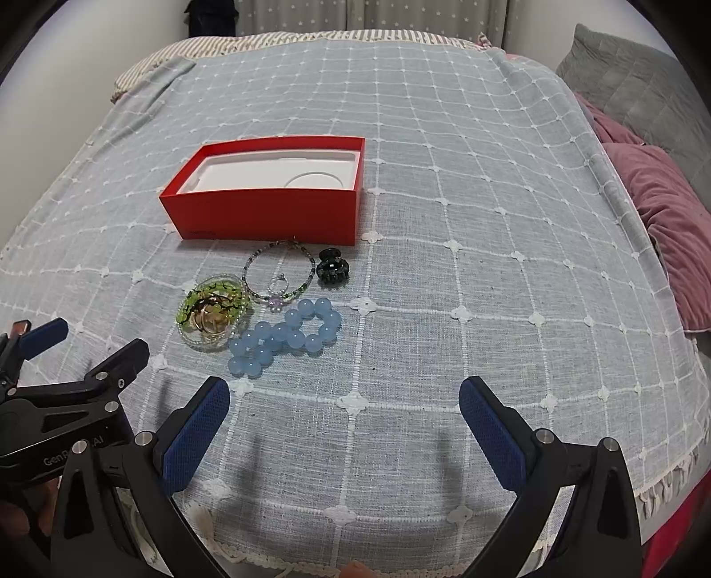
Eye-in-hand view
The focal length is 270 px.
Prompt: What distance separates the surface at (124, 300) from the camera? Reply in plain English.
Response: Estimated at 0.19 meters.

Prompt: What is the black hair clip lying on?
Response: the grey bedspread

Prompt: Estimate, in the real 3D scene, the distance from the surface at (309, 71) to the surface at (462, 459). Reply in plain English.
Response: That's roughly 0.86 meters.

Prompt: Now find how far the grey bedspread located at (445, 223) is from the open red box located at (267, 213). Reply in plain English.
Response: Estimated: 0.17 meters.

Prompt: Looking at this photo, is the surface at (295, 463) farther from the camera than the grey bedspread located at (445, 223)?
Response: nope

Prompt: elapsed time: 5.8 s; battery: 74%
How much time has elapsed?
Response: The elapsed time is 5.8 s.

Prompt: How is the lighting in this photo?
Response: soft and fairly even

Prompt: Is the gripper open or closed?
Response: The gripper is open.

